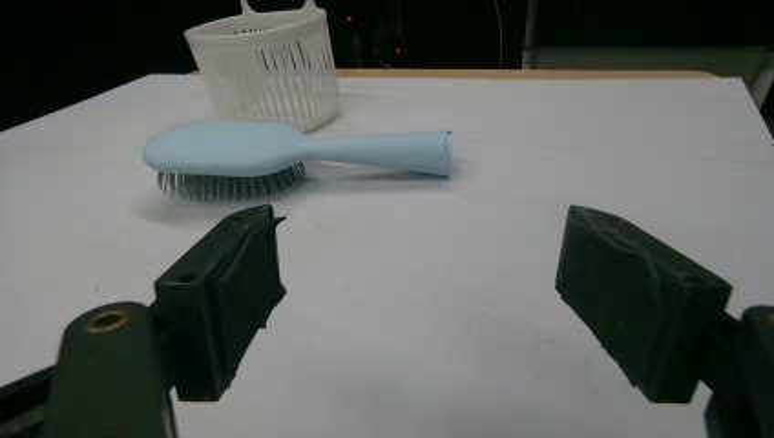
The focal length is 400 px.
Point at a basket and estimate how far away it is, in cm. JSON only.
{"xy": [261, 52], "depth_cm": 31.7}
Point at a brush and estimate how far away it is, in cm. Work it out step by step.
Position in the image: (221, 159)
Edges: (145, 160), (449, 160)
Apparent size = 449 - 145 = 304 px
Real size ≈ 20.6 cm
Depth = focal length × real size / apparent size = 400 × 20.6 / 304 = 27.1 cm
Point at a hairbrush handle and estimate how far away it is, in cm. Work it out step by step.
Position in the image: (415, 152)
Edges: (305, 154), (449, 154)
Apparent size = 449 - 305 = 144 px
Real size ≈ 9.8 cm
Depth = focal length × real size / apparent size = 400 × 9.8 / 144 = 27.2 cm
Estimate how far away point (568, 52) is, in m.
1.48
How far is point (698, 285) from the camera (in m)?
0.06
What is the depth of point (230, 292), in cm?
7.2
